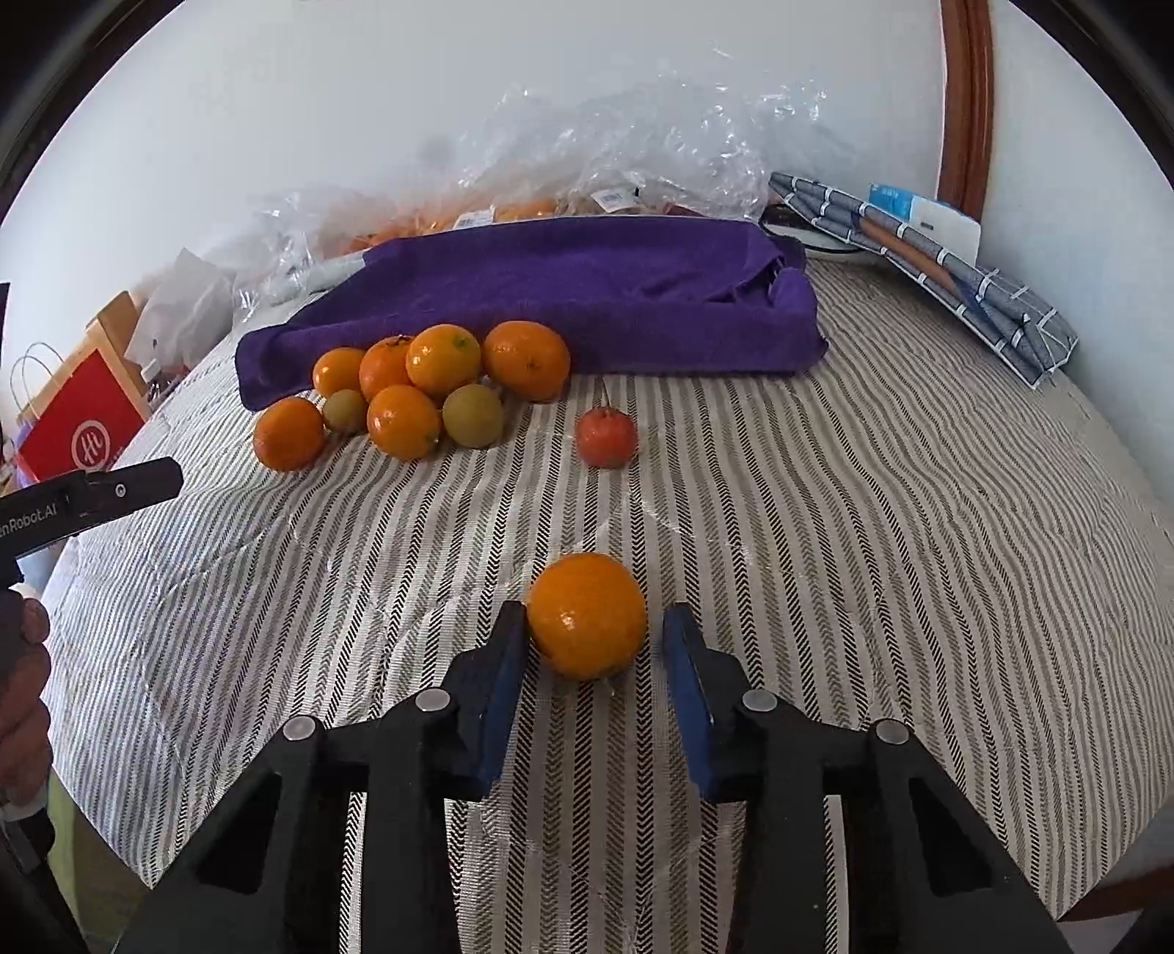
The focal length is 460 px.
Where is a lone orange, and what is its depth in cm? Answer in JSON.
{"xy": [585, 616], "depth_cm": 11.0}
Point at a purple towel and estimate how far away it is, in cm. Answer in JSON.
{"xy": [558, 286], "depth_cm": 30.5}
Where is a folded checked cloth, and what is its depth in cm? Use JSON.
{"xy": [954, 279], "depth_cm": 24.0}
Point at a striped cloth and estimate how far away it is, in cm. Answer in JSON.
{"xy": [844, 550], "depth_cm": 14.2}
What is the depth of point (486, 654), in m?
0.094
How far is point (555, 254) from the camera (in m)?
0.358
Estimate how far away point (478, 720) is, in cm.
7.4
